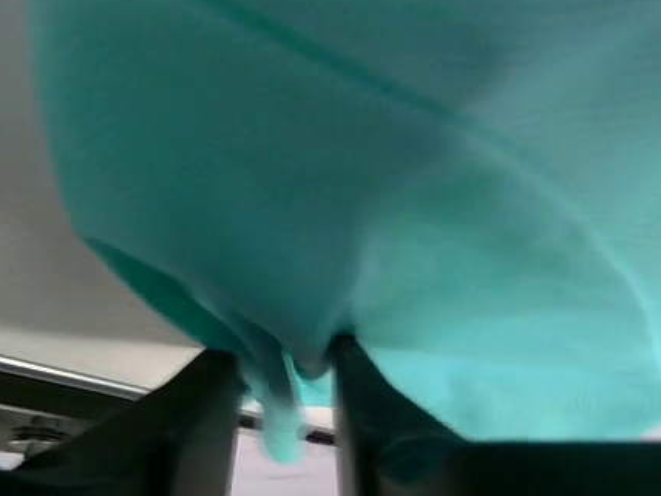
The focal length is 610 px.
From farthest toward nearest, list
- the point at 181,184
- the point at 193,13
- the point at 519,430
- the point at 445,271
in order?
the point at 519,430 > the point at 445,271 > the point at 181,184 > the point at 193,13

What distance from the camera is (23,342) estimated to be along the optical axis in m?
0.148

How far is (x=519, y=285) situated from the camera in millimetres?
118

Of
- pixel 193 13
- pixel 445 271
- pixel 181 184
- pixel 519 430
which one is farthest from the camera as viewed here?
pixel 519 430

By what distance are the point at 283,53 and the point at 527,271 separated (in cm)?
6.6

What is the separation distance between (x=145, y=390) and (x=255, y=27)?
0.148 meters

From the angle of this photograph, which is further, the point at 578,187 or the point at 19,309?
the point at 19,309

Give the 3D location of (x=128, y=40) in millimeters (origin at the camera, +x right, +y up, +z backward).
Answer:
(-22, 23, -67)

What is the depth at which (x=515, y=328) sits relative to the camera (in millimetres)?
134

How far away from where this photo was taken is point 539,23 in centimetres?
6.7

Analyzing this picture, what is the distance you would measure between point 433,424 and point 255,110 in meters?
0.052

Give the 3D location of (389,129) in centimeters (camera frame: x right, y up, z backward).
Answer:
(0.8, 1.6, -8.1)

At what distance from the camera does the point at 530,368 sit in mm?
158

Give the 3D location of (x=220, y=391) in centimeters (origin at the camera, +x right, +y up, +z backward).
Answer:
(-2.1, -2.8, -11.5)

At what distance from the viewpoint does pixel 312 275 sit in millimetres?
113

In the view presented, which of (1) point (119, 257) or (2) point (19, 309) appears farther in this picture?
(2) point (19, 309)

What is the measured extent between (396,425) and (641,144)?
52 millimetres

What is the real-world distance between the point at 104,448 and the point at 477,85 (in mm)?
65

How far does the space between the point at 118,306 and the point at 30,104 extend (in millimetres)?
62

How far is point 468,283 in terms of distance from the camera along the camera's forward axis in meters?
0.117

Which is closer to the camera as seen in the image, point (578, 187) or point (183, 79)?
point (183, 79)

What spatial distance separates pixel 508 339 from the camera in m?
0.140

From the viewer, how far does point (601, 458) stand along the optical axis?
34 mm
